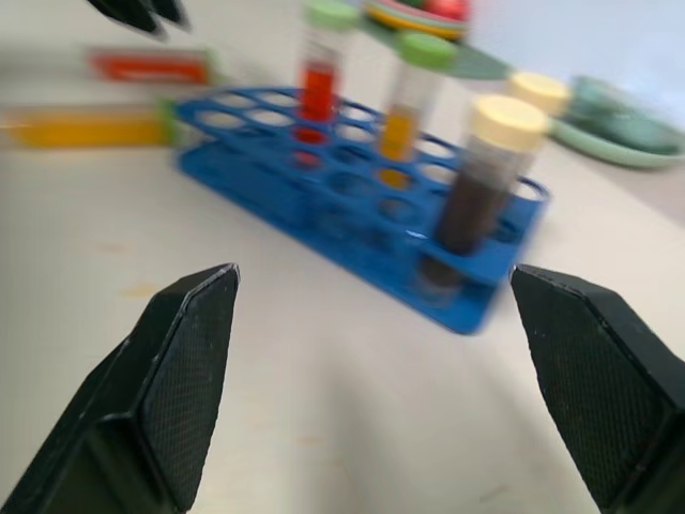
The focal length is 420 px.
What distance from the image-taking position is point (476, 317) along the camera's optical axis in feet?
0.812

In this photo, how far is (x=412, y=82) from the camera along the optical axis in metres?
0.256

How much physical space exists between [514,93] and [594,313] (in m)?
0.198

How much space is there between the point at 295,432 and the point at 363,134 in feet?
0.756

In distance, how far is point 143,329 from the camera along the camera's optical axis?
0.066 m

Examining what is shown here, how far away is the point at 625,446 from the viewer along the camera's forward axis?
0.063 metres

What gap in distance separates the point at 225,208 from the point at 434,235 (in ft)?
0.457

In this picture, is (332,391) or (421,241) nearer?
(332,391)

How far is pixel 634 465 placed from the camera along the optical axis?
0.062 meters

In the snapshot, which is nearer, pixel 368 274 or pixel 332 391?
pixel 332 391

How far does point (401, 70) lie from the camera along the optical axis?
0.842 ft

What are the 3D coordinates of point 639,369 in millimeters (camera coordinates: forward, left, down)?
(61, -44, 17)

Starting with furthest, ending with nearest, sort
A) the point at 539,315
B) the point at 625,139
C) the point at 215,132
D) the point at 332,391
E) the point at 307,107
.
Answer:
the point at 625,139
the point at 307,107
the point at 215,132
the point at 332,391
the point at 539,315

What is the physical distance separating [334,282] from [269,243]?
0.049 metres

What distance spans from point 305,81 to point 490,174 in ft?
0.536

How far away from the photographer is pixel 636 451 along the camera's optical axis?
6.1cm

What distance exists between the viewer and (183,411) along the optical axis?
2.65 inches

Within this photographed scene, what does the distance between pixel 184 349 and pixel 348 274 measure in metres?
0.193

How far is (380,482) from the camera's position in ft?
0.546

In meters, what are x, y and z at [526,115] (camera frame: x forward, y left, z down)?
(0.191, -0.085, -0.064)

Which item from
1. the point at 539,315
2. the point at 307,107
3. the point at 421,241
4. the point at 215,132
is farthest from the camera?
the point at 307,107

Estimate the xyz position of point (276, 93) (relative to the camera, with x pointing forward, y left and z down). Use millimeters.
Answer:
(342, 51, -132)

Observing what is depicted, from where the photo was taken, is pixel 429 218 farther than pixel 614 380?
Yes
